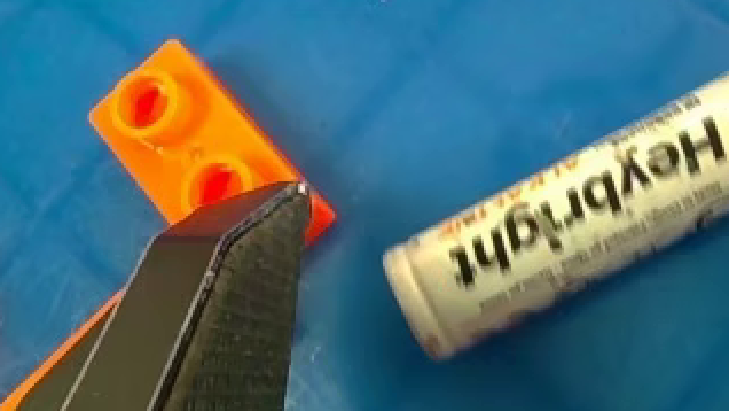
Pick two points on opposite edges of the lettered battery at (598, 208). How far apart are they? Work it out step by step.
Actual span ≈ 1.3 cm
Opposite edges: (572, 157), (627, 263)
Span in the image = √((627 - 572)² + (263 - 157)²) = 119 px
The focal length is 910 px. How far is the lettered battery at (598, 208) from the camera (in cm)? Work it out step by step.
Distance from the camera = focal length · actual span / span in the image = 910 · 1.3 / 119 = 9.9 cm
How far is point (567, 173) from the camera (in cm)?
10.4
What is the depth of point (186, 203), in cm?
11.1
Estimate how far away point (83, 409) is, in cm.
6.3
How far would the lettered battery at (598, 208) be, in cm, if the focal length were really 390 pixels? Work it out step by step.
Distance from the camera = focal length · actual span / span in the image = 390 · 1.3 / 119 = 4.3 cm
